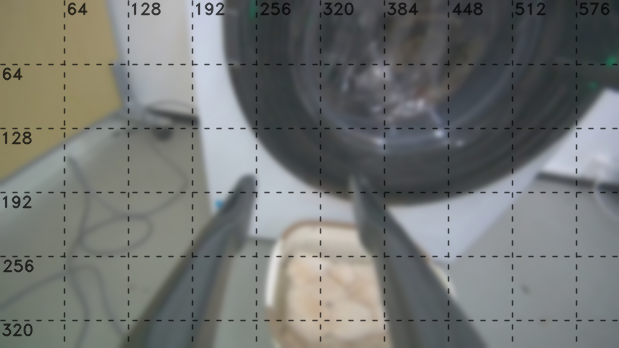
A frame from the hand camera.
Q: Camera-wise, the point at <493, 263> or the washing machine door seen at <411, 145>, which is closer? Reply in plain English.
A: Of the point at <493, 263> and the washing machine door seen at <411, 145>, the one in front from the camera's view is the washing machine door seen at <411, 145>.
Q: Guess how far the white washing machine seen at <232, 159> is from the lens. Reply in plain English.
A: From the lens, the white washing machine seen at <232, 159> is about 17.4 in away.
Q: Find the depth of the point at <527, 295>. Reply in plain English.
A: From where the picture was taken, the point at <527, 295> is about 23.8 in away.
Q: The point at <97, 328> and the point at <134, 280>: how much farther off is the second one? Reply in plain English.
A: The distance from the camera to the point at <134, 280> minus the distance to the point at <97, 328> comes out to 3.2 in.
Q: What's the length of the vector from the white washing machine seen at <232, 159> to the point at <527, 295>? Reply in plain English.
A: The direct distance between the white washing machine seen at <232, 159> and the point at <527, 295> works out to 32.7 in.
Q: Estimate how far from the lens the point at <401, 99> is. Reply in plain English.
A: Along the camera's viewing axis, the point at <401, 99> is 16.2 in out.
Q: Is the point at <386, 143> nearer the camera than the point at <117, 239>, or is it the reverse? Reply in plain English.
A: From the camera's viewpoint, the closer of the point at <386, 143> and the point at <117, 239> is the point at <386, 143>.
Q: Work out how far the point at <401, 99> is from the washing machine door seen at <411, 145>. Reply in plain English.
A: The real-world distance between the point at <401, 99> and the washing machine door seen at <411, 145> is approximately 3.2 in.
